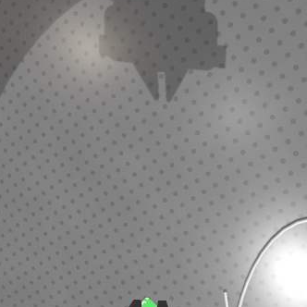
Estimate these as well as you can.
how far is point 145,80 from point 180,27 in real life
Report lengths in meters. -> They're about 0.058 meters apart.
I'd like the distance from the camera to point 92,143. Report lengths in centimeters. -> About 32.8 centimeters.
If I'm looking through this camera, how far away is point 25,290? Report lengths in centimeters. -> About 37.0 centimeters.
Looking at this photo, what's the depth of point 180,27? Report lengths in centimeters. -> Somewhere near 29.2 centimeters.
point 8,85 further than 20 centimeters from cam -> Yes.
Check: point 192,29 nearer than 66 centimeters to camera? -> Yes.
